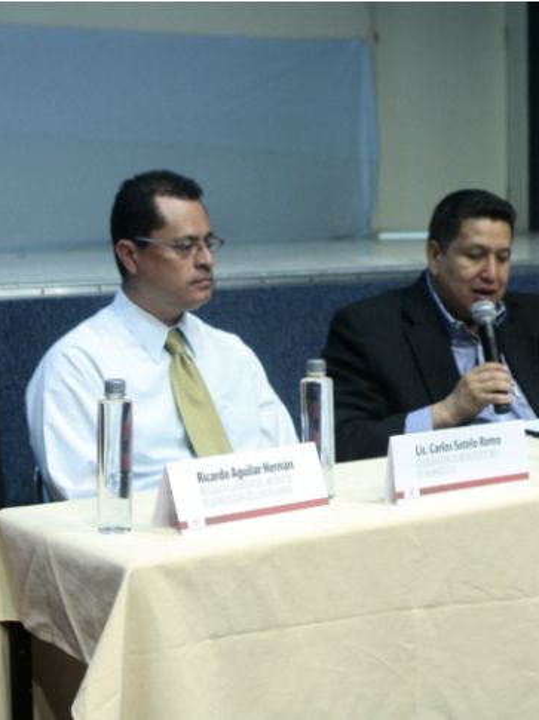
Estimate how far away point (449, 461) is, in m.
1.98
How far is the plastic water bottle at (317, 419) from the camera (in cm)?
196.3
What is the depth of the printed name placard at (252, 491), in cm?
179.5
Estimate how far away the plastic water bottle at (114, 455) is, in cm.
176.6
